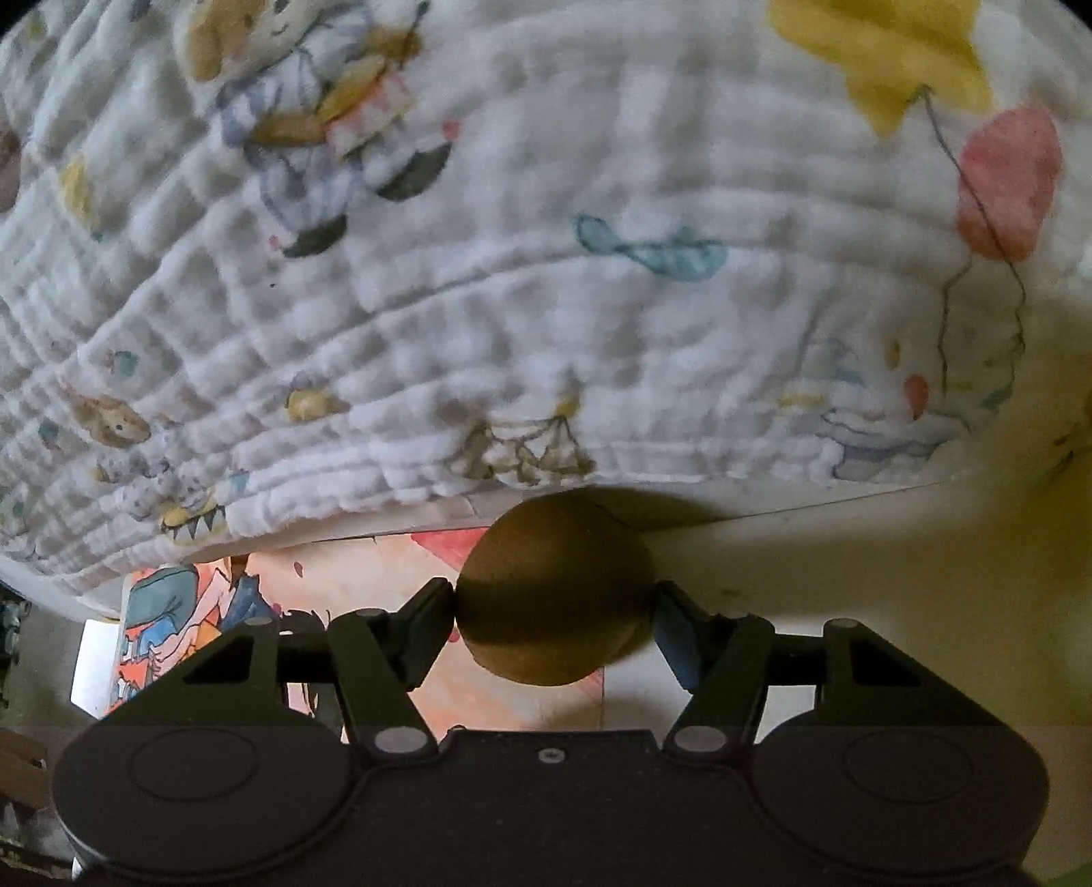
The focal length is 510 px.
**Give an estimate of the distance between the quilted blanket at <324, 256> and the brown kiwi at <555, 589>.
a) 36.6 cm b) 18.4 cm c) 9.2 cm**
c) 9.2 cm

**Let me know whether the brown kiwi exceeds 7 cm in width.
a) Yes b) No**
b) No

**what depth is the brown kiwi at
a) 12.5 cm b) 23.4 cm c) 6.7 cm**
a) 12.5 cm

